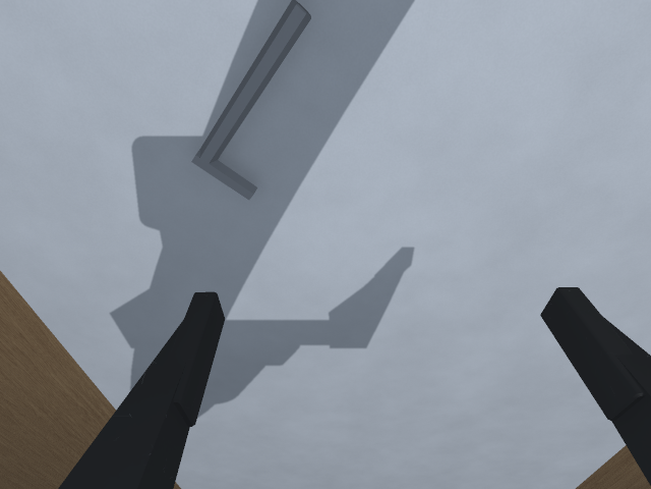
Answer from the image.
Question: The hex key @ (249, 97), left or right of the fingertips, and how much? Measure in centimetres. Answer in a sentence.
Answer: The left/right displacement of the hex key @ (249, 97) relative to the tool tip is 5.1 cm left.

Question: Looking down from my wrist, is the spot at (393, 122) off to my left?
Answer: No

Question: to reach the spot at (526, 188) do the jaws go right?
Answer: Yes

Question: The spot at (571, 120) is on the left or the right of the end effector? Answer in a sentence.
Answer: Relative to my fingers, the spot at (571, 120) is on my right.

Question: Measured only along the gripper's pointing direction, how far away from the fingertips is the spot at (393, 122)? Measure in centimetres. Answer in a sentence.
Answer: The approach depth from the fingertips to the spot at (393, 122) is about 7.9 cm.

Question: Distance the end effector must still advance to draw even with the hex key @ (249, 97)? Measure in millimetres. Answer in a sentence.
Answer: For the fingertips to be even with the hex key @ (249, 97), the arm must advance 73 mm.

